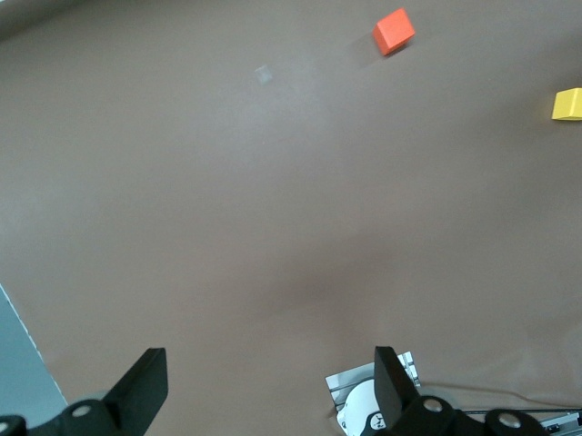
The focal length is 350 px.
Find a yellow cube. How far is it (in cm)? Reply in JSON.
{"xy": [568, 100], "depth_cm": 63.1}
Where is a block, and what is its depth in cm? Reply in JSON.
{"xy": [393, 31], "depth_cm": 60.5}
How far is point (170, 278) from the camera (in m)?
0.74
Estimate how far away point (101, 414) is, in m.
0.10
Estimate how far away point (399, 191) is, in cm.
69.7
